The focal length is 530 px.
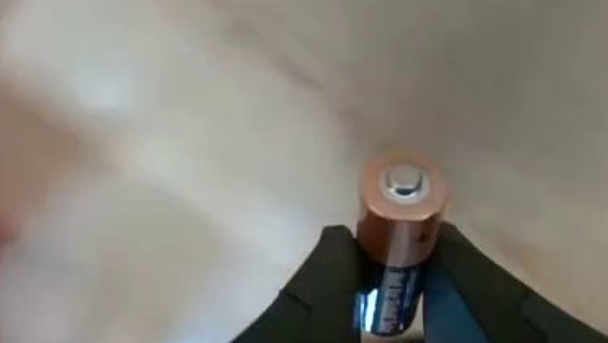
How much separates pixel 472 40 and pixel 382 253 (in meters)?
0.040

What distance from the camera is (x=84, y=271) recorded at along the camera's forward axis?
0.151 meters

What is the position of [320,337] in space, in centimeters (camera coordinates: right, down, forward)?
(0.2, 1.9, 6.3)

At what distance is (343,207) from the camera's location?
0.122 meters

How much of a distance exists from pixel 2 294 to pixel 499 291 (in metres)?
0.148

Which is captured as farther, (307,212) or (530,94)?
(307,212)

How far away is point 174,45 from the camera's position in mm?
99

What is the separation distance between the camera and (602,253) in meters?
0.121

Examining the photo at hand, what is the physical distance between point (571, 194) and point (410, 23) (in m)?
0.053

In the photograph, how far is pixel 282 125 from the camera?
0.108 meters

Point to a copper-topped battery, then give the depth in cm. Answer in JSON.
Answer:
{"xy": [399, 199], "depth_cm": 8.5}

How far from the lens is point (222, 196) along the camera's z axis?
12.4cm

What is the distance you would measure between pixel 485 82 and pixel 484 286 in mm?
38

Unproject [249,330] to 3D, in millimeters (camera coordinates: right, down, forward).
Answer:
(-6, 19, 65)

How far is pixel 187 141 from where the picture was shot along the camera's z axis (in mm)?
114

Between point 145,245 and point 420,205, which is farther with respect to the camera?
point 145,245

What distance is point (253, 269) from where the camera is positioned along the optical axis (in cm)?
14.1

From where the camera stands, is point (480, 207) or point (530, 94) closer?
point (530, 94)
